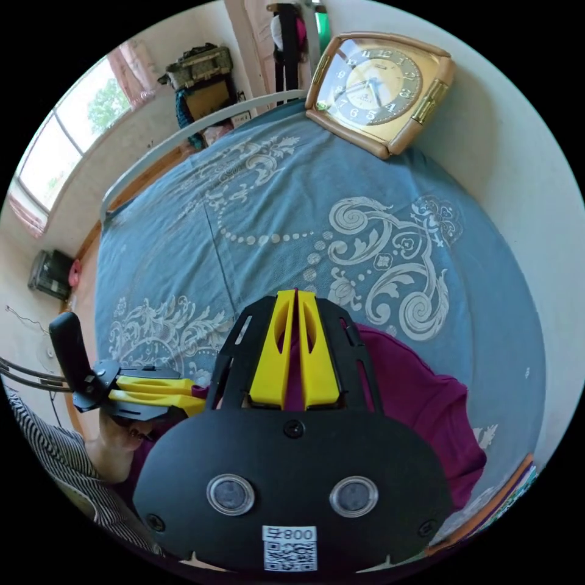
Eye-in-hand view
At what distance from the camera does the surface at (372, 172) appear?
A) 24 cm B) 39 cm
B)
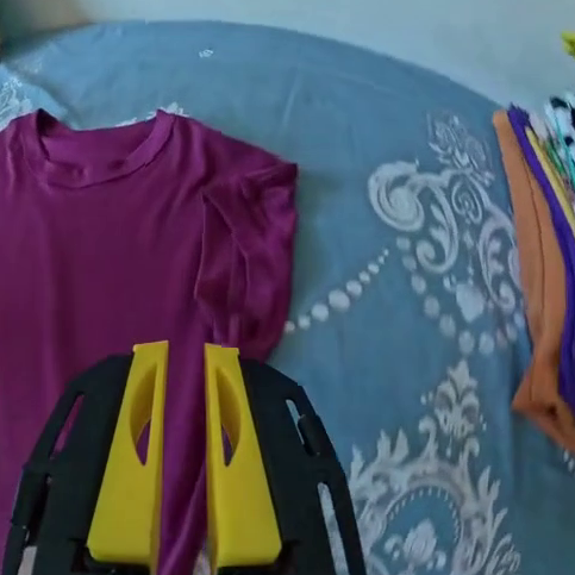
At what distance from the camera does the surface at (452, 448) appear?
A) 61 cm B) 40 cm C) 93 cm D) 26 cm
B)
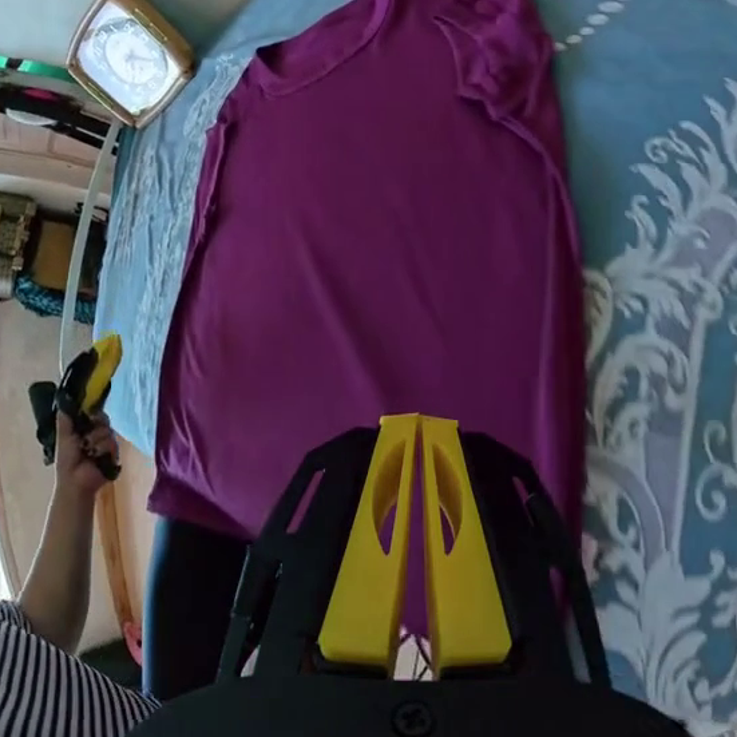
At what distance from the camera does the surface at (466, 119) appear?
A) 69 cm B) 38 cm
B)
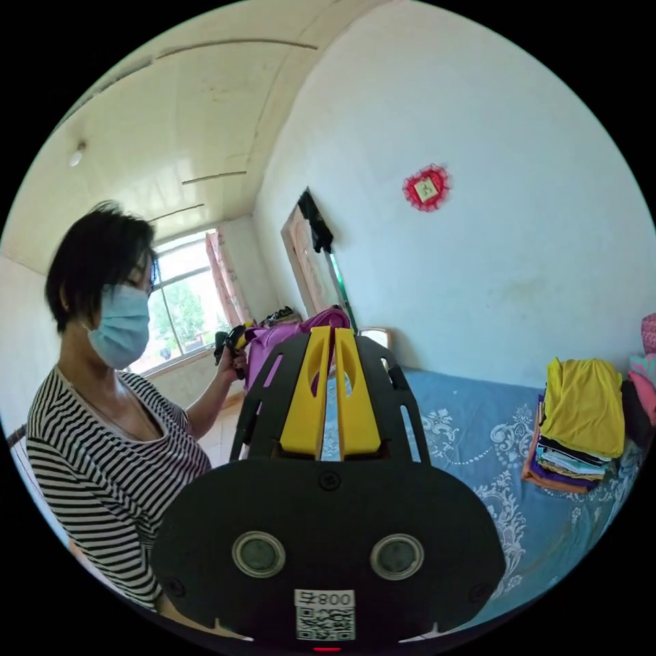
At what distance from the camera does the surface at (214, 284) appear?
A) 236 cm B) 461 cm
B)
